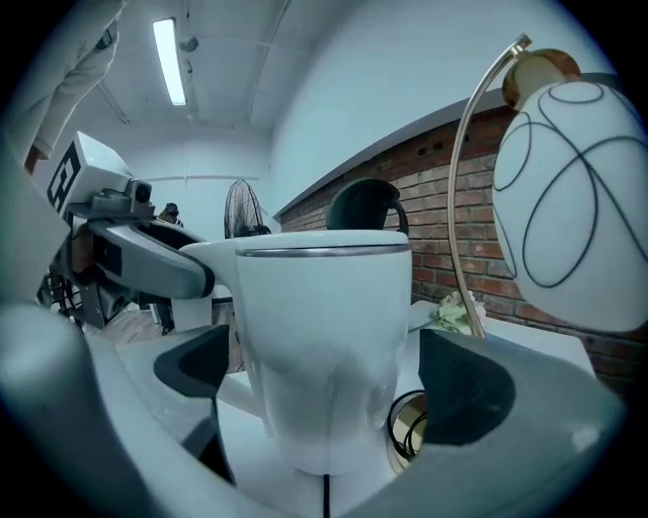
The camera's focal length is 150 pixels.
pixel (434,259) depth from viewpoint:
52.5 centimeters.
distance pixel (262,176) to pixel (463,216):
284.6 centimeters.
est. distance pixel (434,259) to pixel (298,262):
64.2 centimeters.
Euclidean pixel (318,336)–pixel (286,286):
2.8 centimeters.
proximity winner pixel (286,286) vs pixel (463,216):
Pixel (286,286).
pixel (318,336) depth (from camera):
6.6 centimeters.
